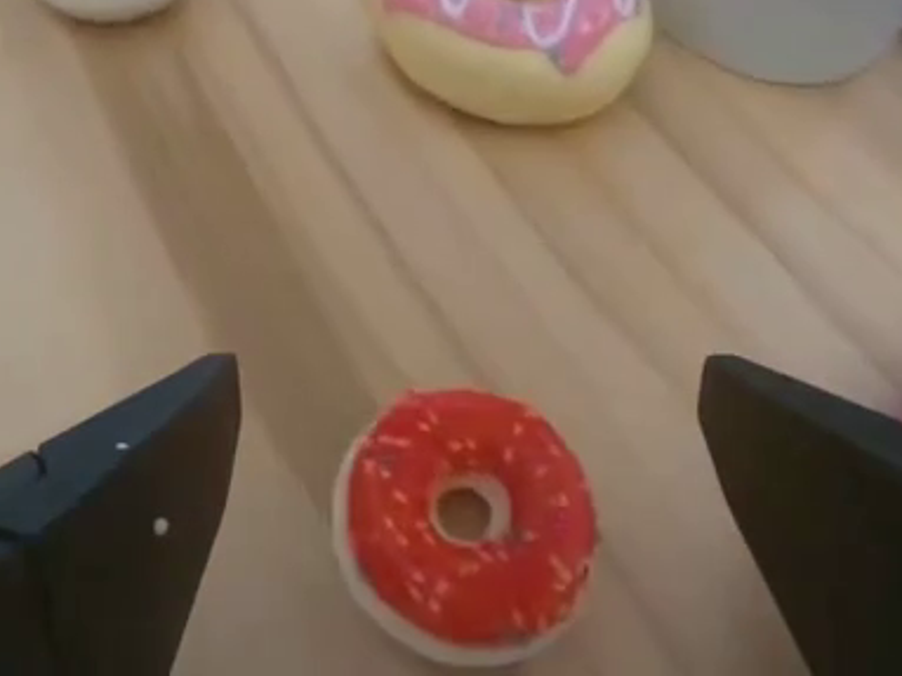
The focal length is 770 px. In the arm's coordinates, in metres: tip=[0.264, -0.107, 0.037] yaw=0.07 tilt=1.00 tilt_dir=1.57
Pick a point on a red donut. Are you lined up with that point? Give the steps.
Red donut: at (465, 519)
Where the gripper would land, going straight down: (445, 488)
Error right in the image ≈ 0.006 m
Error up in the image ≈ -0.003 m
Image right, in the arm's axes = (cos(yaw), sin(yaw)) = (cos(0.07), sin(0.07)) = (0.998, 0.070)
Image up, in the arm's axes = (-sin(yaw), cos(yaw)) = (-0.070, 0.998)
Move = error right * image right + error up * image up = 0.006 * (0.998, 0.070) + (-0.003) * (-0.070, 0.998) = (0.006, -0.003) m
New position = tip + move = (0.264, -0.107) + (0.006, -0.003) = (0.270, -0.110) m
Length of the move = sqrt(0.006^2 + (-0.003)^2) = 0.007 m
Lined up (within 0.02 m)? 0.007 < 0.02, so yes
